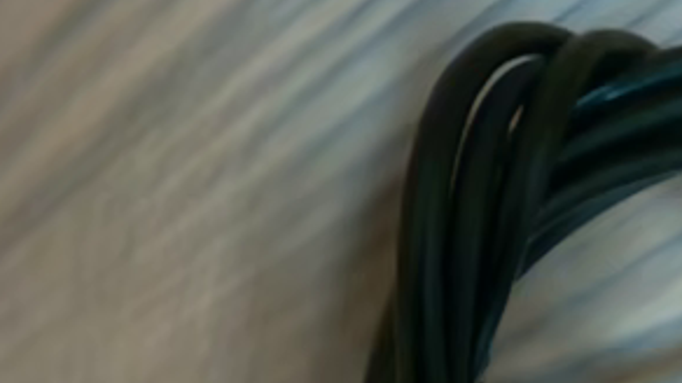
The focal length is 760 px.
Query: Looking at this photo, what's the depth of the surface at (141,346)? Use centimetres. Return JSON.
Result: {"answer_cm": 16.2}
Query: Based on this photo, what's the distance between the surface at (206,129) and the surface at (66,89)? Use centimetres. Return JSON.
Result: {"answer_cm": 3.0}
Query: How far does the surface at (559,360) lie from the point of view of this shot? Use centimetres. Return JSON.
Result: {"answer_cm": 14.1}
